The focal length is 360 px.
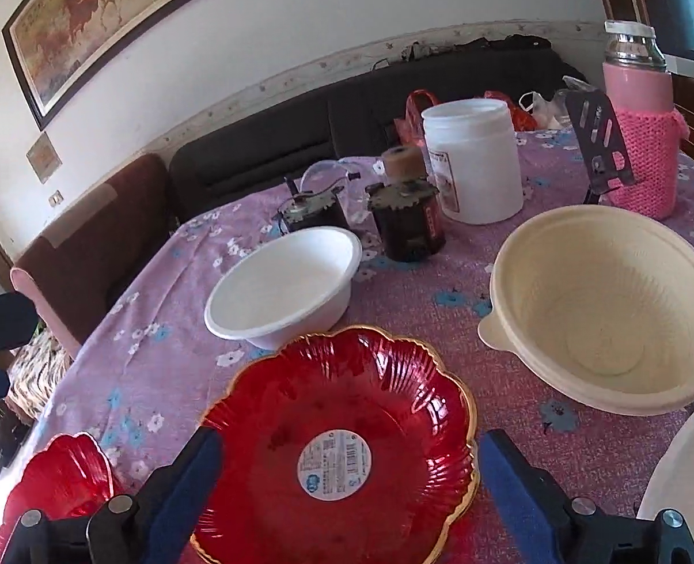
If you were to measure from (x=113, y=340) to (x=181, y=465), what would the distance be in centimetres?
40.0

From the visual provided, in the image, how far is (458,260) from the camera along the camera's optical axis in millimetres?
280

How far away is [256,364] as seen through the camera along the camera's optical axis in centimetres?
21.7

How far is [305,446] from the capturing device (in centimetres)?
19.0

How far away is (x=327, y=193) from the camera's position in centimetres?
34.9

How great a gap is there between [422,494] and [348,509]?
1.52 inches

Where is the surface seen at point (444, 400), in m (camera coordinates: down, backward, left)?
(0.058, -0.164, -0.049)

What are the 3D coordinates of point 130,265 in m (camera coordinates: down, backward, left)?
(-0.105, -1.369, 0.960)

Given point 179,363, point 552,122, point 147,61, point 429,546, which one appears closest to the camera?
point 429,546

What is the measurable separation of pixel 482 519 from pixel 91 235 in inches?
61.19

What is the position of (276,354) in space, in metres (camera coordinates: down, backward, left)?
(0.046, -0.222, 0.046)

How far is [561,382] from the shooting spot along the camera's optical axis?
0.402 feet

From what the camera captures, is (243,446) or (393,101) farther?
(393,101)

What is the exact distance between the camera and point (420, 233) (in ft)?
0.940

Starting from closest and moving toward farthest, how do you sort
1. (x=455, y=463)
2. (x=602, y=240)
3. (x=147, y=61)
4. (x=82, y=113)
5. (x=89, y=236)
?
(x=455, y=463) → (x=602, y=240) → (x=89, y=236) → (x=147, y=61) → (x=82, y=113)

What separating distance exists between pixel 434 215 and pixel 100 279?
141.4cm

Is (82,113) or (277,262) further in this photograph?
(82,113)

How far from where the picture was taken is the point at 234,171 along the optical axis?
142.7cm

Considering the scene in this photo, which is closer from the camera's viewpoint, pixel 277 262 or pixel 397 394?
pixel 397 394

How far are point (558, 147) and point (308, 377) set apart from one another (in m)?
0.451

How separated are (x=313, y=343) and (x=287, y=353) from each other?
18mm

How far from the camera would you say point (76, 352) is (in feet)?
3.652

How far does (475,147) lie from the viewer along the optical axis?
26.9cm
